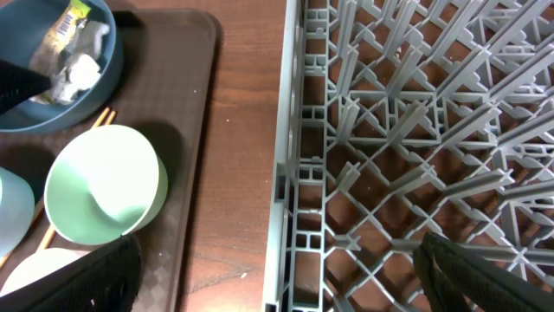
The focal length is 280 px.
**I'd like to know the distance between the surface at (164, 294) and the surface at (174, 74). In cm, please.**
26.1 centimetres.

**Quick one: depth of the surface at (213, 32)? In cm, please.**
37.0 centimetres.

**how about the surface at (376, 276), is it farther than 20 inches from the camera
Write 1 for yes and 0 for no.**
0

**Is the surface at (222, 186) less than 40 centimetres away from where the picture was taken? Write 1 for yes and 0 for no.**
1

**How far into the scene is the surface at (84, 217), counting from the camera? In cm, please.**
29.8 centimetres.

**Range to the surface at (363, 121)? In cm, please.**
31.3 centimetres.

